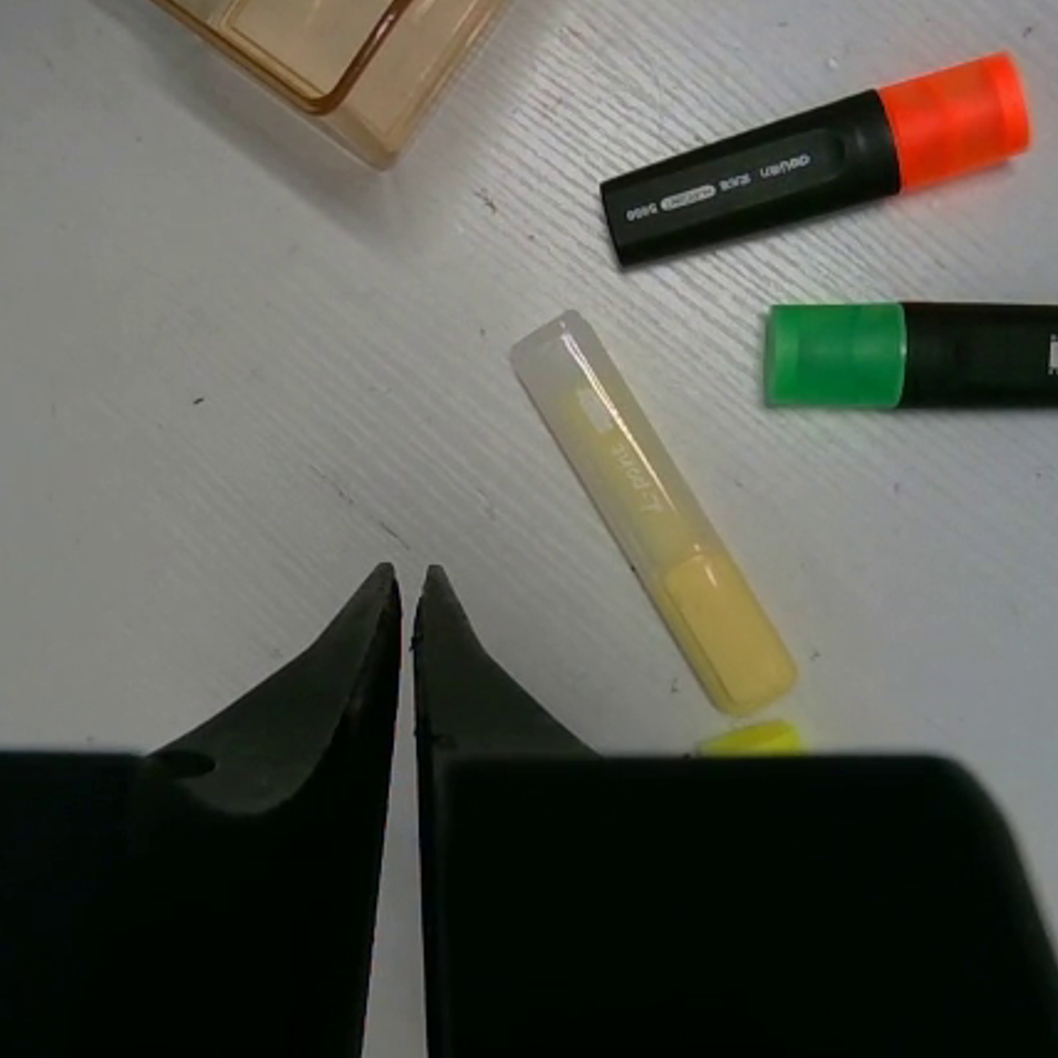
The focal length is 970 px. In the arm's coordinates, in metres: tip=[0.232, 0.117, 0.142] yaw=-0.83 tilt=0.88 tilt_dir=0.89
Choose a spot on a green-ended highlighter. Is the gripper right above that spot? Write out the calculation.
Green-ended highlighter: at (880, 353)
Going straight down, the gripper lands at: (506, 525)
Error right in the image: about 0.096 m
Error up in the image: about 0.046 m
Image right, in the arm's axes = (cos(yaw), sin(yaw)) = (cos(-0.83), sin(-0.83)) = (0.675, -0.738)
Image up, in the arm's axes = (-sin(yaw), cos(yaw)) = (0.738, 0.675)
Move = error right * image right + error up * image up = 0.096 * (0.675, -0.738) + 0.046 * (0.738, 0.675) = (0.099, -0.040) m
New position = tip + move = (0.232, 0.117) + (0.099, -0.040) = (0.331, 0.077) m
Distance to move = sqrt(0.099^2 + (-0.040)^2) = 0.107 m
Lined up (within 0.02 m)? 0.107 >= 0.02, so no
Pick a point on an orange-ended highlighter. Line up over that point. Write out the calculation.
Orange-ended highlighter: at (952, 122)
Going straight down, the gripper lands at: (506, 525)
Error right in the image: about 0.112 m
Error up in the image: about 0.103 m
Image right, in the arm's axes = (cos(yaw), sin(yaw)) = (cos(-0.83), sin(-0.83)) = (0.675, -0.738)
Image up, in the arm's axes = (-sin(yaw), cos(yaw)) = (0.738, 0.675)
Move = error right * image right + error up * image up = 0.112 * (0.675, -0.738) + 0.103 * (0.738, 0.675) = (0.152, -0.013) m
New position = tip + move = (0.232, 0.117) + (0.152, -0.013) = (0.384, 0.104) m
Distance to move = sqrt(0.152^2 + (-0.013)^2) = 0.153 m
Lined up before moving (within 0.02 m)? 0.153 >= 0.02, so no
